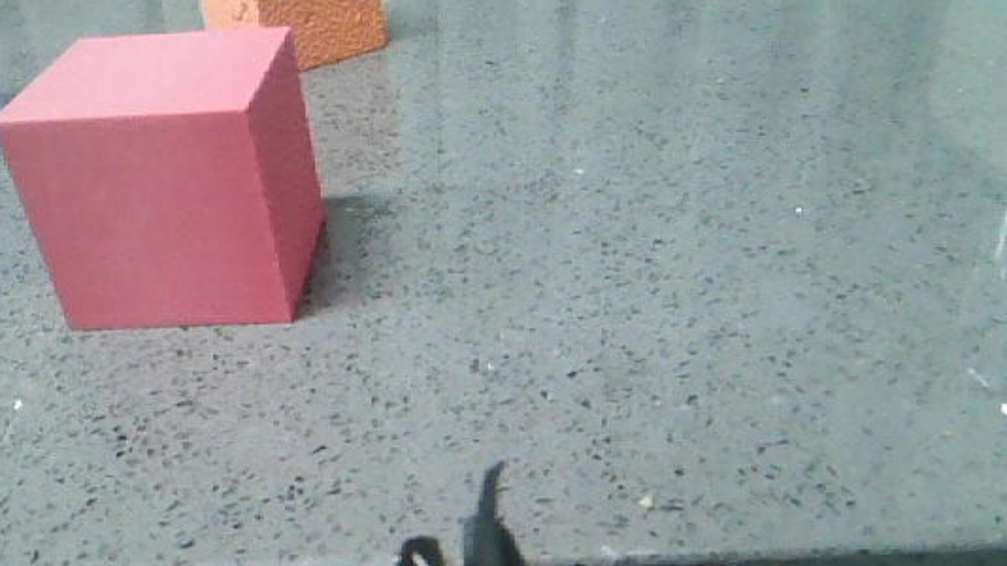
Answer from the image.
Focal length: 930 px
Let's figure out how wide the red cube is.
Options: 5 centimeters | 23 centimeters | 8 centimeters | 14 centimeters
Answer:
8 centimeters
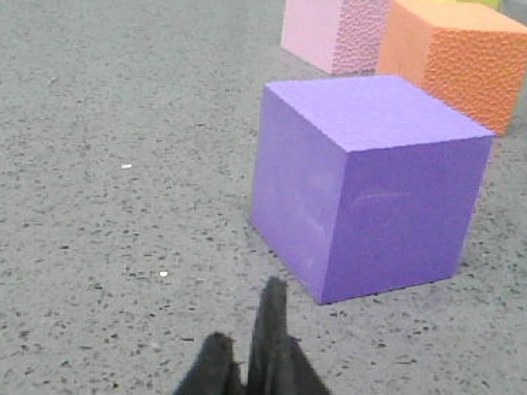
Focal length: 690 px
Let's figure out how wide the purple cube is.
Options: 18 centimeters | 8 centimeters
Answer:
8 centimeters
